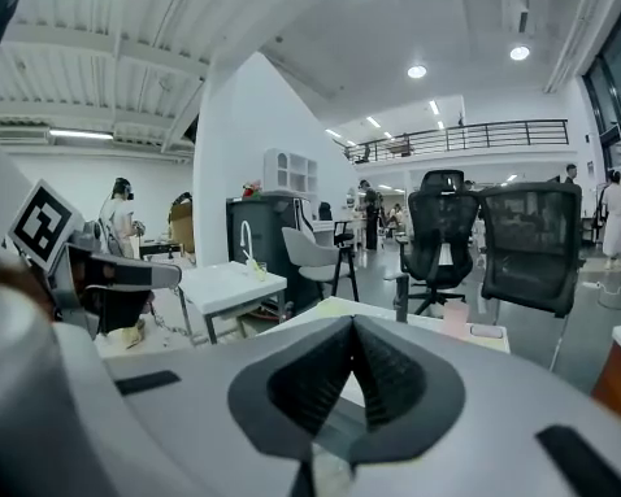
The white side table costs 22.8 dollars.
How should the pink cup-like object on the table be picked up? Grip its sides gently and keep it upright.
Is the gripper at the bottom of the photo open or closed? The gripper's finger tips are together, so it looks closed.
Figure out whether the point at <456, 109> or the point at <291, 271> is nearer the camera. point at <291, 271>
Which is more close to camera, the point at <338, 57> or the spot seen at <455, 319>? spot seen at <455, 319>
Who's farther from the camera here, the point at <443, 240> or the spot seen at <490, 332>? point at <443, 240>
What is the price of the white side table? 22.8 dollars
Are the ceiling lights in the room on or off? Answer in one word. On
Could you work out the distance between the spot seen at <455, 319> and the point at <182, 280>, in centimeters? 142.6
